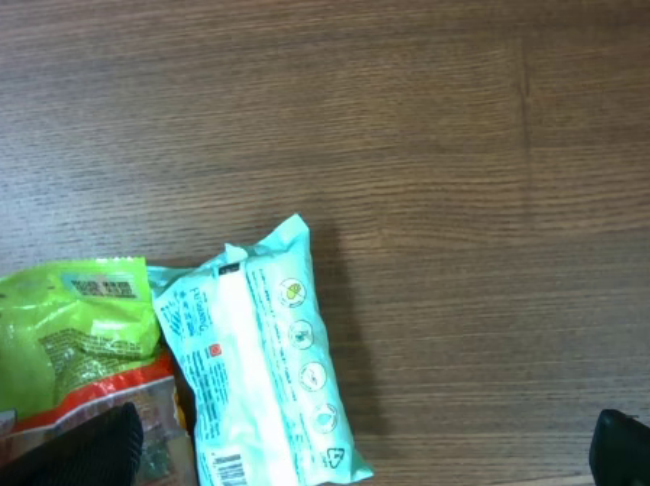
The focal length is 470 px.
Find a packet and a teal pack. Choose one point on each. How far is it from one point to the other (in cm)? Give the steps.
Packet: pixel (34, 352), depth ≈ 22.5 cm
Teal pack: pixel (236, 308), depth ≈ 20.7 cm
Offset in the image plane ≈ 10.7 cm
Depth offset = 22.5 - 20.7 = 1.8 cm
Straight-line distance = sqrt(offset in the image plane^2 + depth offset^2) = sqrt(10.7^2 + 1.8^2) = 10.9 cm
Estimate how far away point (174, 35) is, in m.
0.239
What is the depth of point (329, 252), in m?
0.235
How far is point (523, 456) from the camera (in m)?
0.231
